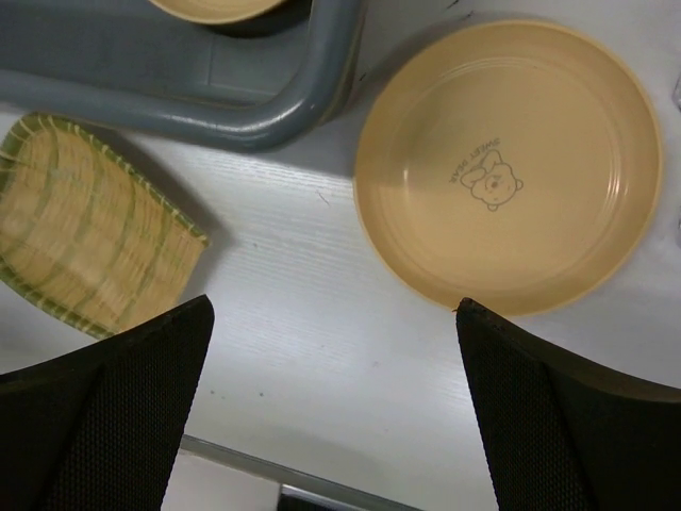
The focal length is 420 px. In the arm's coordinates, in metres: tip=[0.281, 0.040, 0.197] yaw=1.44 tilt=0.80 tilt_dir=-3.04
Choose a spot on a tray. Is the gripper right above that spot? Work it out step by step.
Tray: at (110, 63)
Going straight down, the gripper lands at: (395, 256)
Offset right in the picture: about -0.248 m
Offset up in the picture: about 0.161 m
Picture right, in the arm's axes = (cos(yaw), sin(yaw)) = (cos(1.44), sin(1.44)) = (0.130, 0.991)
Picture up, in the arm's axes = (-sin(yaw), cos(yaw)) = (-0.991, 0.130)
Move = offset right * picture right + offset up * picture up = -0.248 * (0.130, 0.991) + 0.161 * (-0.991, 0.130) = (-0.192, -0.225) m
Target = tip + move = (0.281, 0.040) + (-0.192, -0.225) = (0.089, -0.185) m
Distance to move = sqrt((-0.192)^2 + (-0.225)^2) = 0.296 m
Lined up (within 0.02 m)? 0.296 >= 0.02, so no
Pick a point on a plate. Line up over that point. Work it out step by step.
Plate: at (509, 164)
Going straight down, the gripper lands at: (395, 256)
Offset right in the picture: about 0.080 m
Offset up in the picture: about 0.068 m
Picture right, in the arm's axes = (cos(yaw), sin(yaw)) = (cos(1.44), sin(1.44)) = (0.130, 0.991)
Picture up, in the arm's axes = (-sin(yaw), cos(yaw)) = (-0.991, 0.130)
Move = offset right * picture right + offset up * picture up = 0.080 * (0.130, 0.991) + 0.068 * (-0.991, 0.130) = (-0.057, 0.088) m
Target = tip + move = (0.281, 0.040) + (-0.057, 0.088) = (0.224, 0.128) m
Distance to move = sqrt((-0.057)^2 + 0.088^2) = 0.105 m
Lined up already (within 0.02 m)? 0.105 >= 0.02, so no
